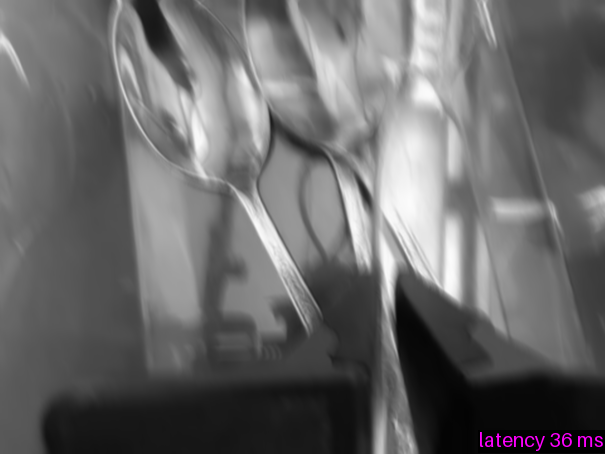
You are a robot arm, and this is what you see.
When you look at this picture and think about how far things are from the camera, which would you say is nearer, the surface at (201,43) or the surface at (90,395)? surface at (90,395)
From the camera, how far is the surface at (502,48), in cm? 15.1
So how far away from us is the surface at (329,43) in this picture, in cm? 12.5
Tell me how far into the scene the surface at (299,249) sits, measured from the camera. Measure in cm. 14.2
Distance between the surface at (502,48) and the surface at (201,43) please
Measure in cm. 11.2
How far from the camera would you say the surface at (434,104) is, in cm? 14.5
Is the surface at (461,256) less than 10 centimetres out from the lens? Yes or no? no
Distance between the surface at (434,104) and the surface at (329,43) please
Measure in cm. 4.6
